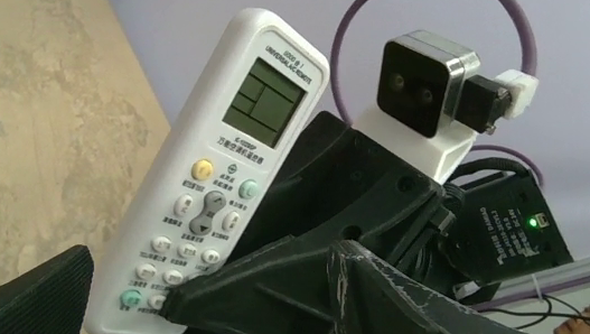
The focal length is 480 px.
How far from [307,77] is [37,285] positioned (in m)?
0.12

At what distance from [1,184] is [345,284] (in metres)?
0.39

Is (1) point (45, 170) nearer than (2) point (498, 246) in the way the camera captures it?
No

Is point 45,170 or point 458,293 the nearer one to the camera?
point 458,293

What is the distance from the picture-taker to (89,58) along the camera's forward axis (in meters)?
0.62

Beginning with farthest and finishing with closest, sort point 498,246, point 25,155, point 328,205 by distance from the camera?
point 25,155 → point 498,246 → point 328,205

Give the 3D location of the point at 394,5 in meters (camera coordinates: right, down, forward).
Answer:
(0.143, -0.237, 0.725)

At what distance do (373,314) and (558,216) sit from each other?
776 millimetres

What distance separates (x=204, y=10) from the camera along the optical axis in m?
0.77

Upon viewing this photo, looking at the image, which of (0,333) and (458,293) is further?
(458,293)

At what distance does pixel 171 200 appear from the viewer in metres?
0.16

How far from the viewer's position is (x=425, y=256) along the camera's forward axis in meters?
0.28

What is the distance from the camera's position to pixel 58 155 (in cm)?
49.4

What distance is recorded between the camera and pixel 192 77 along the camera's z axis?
80.1 cm

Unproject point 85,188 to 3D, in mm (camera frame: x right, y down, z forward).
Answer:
(-236, 25, 518)

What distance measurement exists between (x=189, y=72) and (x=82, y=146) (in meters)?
0.30

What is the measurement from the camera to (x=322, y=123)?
25.2 cm

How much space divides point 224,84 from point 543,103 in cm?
69.7

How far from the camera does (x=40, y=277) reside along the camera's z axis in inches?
4.00

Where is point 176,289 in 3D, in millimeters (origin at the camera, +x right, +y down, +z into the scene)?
(-44, 45, 173)

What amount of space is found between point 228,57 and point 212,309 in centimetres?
9.5

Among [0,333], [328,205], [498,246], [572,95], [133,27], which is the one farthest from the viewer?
[133,27]

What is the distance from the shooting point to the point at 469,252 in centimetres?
27.8
